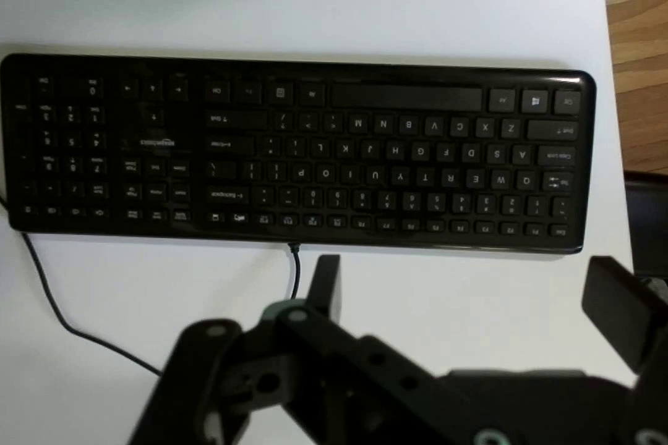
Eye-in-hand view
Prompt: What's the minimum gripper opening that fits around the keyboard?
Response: Roughly 0.14 m.

